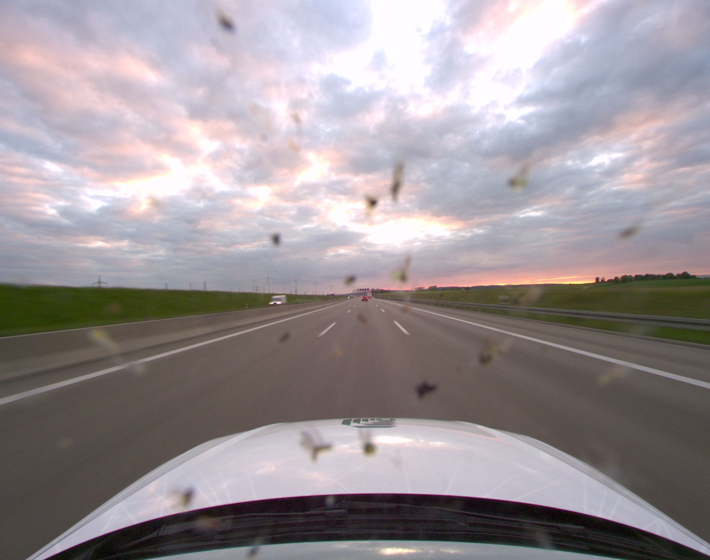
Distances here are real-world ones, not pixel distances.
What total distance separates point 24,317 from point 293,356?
3283 cm

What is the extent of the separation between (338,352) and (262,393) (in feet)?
12.3

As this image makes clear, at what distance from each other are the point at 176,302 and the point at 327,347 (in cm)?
5050

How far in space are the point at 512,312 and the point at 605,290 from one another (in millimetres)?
5037

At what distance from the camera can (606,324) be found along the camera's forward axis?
12.8 metres

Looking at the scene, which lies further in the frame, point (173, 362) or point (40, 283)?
point (40, 283)

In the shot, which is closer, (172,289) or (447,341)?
(447,341)

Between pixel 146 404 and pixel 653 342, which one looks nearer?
pixel 146 404

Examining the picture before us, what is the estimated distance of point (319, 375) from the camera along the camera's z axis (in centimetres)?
631

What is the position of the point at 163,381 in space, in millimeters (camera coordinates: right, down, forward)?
(-3445, 1822, 6015)

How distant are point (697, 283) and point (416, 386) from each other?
48.4 ft

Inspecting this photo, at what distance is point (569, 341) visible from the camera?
9.92 meters

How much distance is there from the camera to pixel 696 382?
17.1 feet

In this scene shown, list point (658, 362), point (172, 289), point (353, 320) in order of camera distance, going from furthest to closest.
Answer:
point (172, 289) → point (353, 320) → point (658, 362)

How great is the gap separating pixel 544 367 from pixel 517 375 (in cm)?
105

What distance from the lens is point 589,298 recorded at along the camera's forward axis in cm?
1795

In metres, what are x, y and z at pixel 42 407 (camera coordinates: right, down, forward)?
(-4.41, 1.79, 4.73)

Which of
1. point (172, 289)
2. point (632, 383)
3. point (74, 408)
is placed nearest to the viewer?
point (74, 408)

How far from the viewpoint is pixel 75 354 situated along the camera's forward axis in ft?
25.4

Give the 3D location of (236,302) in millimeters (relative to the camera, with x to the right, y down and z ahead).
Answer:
(-26272, 5101, 74561)

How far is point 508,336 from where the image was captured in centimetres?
1156

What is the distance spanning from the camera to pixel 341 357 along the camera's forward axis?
810 centimetres

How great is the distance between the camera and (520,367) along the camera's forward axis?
6566mm
